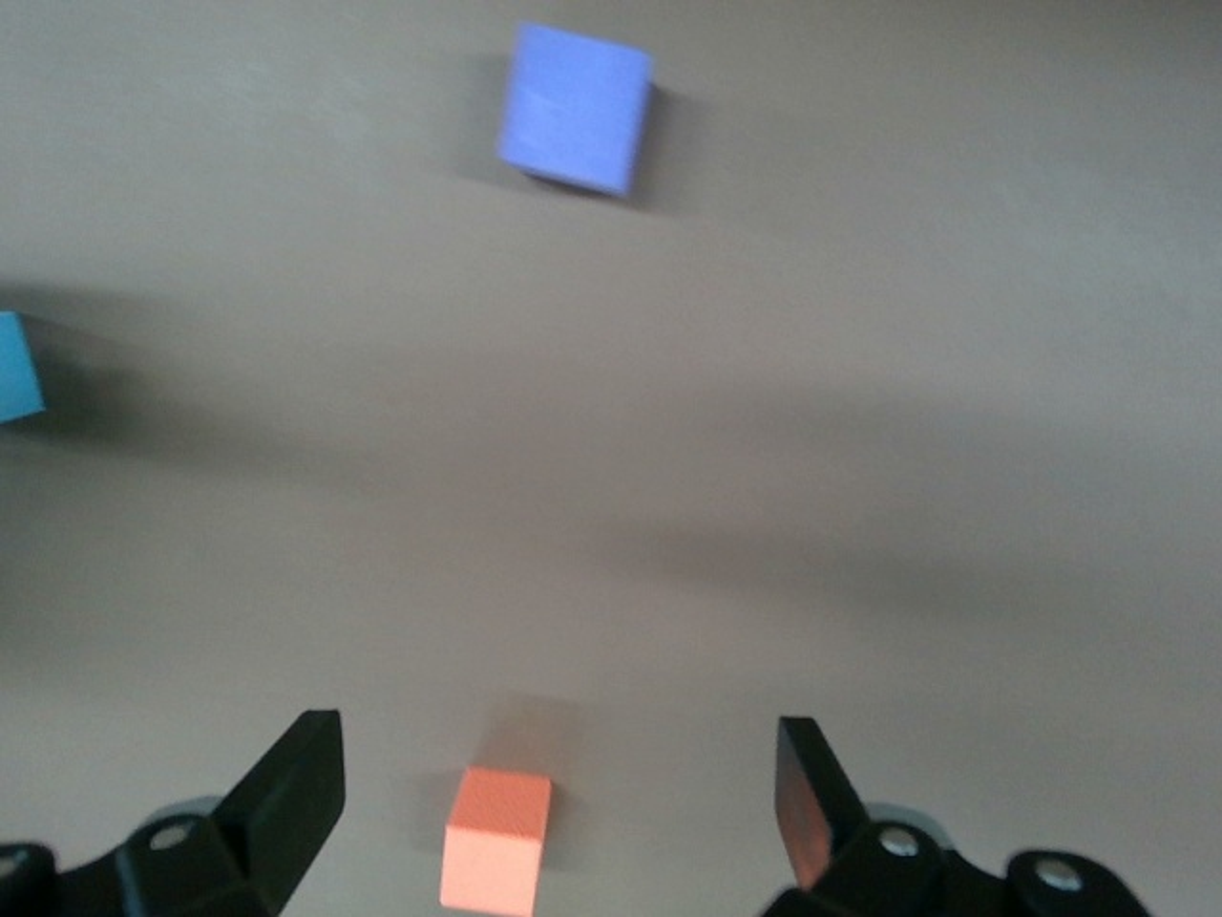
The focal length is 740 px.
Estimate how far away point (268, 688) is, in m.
0.50
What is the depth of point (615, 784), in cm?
51.5
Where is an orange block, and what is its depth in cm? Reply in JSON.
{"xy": [497, 864], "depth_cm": 46.7}
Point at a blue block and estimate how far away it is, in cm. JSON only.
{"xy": [18, 369], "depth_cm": 42.9}
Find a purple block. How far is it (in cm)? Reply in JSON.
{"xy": [573, 106], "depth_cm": 33.9}
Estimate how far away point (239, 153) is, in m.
0.40
